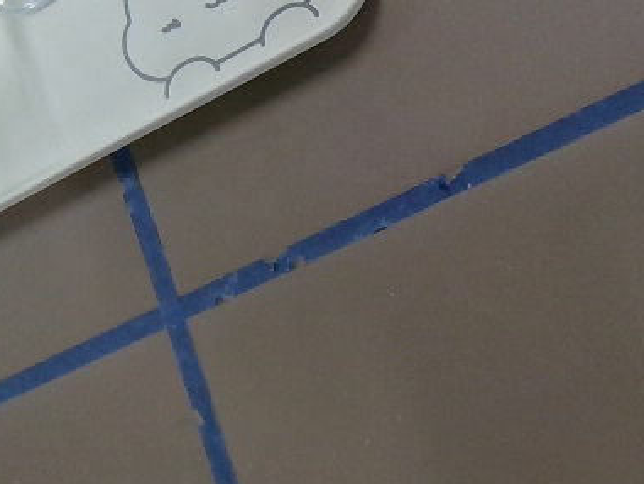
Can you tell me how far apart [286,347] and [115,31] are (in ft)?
0.542

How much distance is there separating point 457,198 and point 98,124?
0.170m

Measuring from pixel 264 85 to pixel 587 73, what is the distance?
0.439ft

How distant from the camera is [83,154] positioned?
1.158ft

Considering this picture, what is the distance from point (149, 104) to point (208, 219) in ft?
0.197

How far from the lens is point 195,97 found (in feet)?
1.089

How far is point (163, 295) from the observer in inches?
13.62

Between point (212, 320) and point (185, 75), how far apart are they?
10.7 centimetres

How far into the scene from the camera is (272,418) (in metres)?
0.323

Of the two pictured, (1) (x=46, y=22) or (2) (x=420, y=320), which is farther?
(1) (x=46, y=22)

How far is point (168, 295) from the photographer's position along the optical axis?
345 mm

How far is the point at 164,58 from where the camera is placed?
35.0 cm

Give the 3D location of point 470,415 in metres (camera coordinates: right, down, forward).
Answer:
(0.055, 0.064, 0.294)

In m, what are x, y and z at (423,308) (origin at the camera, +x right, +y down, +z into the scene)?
(0.039, 0.026, 0.302)

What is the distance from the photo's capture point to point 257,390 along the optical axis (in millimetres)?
327

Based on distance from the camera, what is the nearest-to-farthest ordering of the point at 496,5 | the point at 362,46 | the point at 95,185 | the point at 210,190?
1. the point at 496,5
2. the point at 362,46
3. the point at 210,190
4. the point at 95,185

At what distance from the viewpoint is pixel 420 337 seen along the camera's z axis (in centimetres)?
30.2

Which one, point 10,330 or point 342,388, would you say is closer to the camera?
point 342,388

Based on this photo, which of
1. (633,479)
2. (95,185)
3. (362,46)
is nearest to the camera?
(633,479)

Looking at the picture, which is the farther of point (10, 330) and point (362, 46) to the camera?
point (10, 330)

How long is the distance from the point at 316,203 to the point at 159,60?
0.331ft

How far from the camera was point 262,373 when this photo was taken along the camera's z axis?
326 millimetres

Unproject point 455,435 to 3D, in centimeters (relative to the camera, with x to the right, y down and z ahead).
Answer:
(5.0, 7.2, 29.5)
